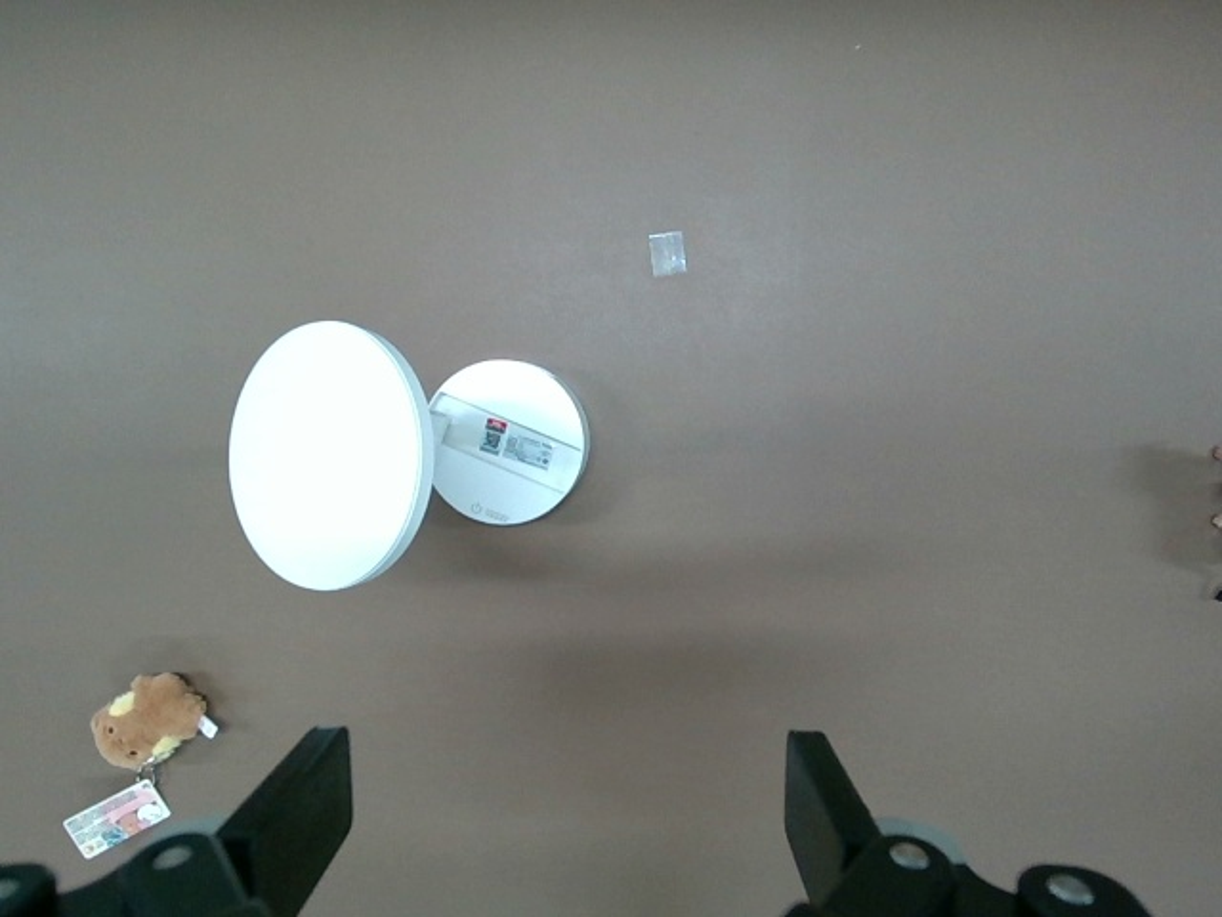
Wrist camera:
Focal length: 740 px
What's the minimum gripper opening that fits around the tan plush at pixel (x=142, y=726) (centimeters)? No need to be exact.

About 6 cm.

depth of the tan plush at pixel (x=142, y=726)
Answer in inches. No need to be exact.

About 22 in.

